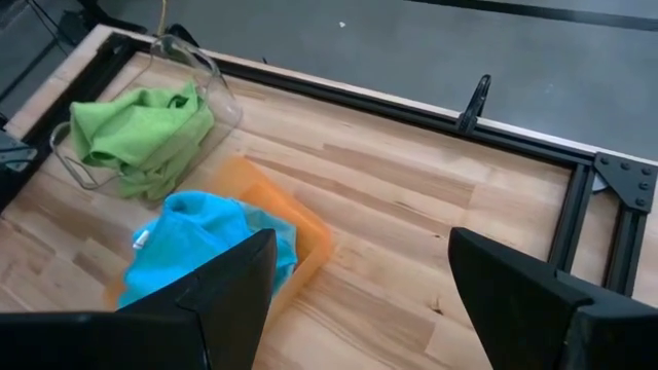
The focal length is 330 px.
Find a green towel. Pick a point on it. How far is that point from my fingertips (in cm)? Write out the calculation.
Where the fingertips would meet: pixel (367, 242), depth ≈ 10.9 cm
Green towel: pixel (138, 134), depth ≈ 46.0 cm
Ahead = object depth - fingertip depth = 46.0 - 10.9 = 35.1 cm
Right of the fingertips ≈ -28.4 cm
Down from the fingertips ≈ -9.0 cm
Distance = √(ahead² + right² + down²) = √(35.1² + (-28.4)² + (-9.0)²) = 46.0 cm
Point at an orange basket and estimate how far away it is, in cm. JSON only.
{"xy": [239, 181], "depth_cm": 52.3}
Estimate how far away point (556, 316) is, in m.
0.061
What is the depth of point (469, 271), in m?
0.093
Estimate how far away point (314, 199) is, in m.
0.485
